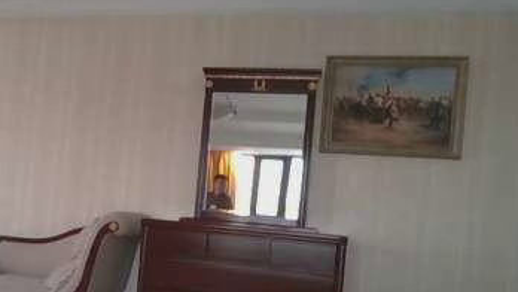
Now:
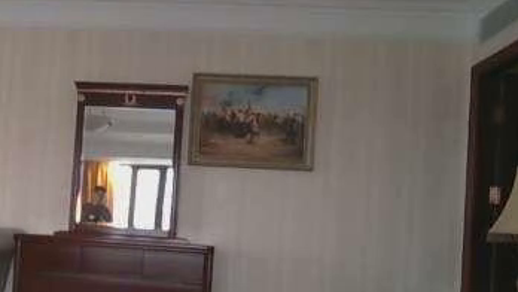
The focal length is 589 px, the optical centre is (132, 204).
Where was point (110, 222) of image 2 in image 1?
[233, 210]
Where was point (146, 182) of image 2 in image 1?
[269, 172]
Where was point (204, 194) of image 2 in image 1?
[336, 183]
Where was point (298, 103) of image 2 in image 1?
[445, 86]
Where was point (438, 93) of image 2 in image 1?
out of view
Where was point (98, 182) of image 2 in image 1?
[220, 171]
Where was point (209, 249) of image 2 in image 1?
[341, 239]
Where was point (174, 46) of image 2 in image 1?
[307, 29]
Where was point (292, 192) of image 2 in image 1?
[435, 182]
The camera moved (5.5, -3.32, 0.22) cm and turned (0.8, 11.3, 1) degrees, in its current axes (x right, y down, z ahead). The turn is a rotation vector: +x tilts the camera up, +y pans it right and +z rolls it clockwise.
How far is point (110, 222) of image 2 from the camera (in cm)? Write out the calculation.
Same point in image 1: (233, 210)
Lens distortion: small
With the camera's turn undone = (233, 210) rotated by (-0.8, -11.3, -1) degrees = (116, 217)
Parallax in x = 116 − 110 = 6 px, too small to triangulate
Depth ≈ 366.1 cm
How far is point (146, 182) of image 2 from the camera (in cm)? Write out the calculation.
Same point in image 1: (269, 172)
Lens distortion: small
With the camera's turn undone = (269, 172) rotated by (-0.8, -11.3, -1) degrees = (150, 180)
Parallax in x = 150 − 146 = 4 px, too small to triangulate
Depth ≈ 365.3 cm
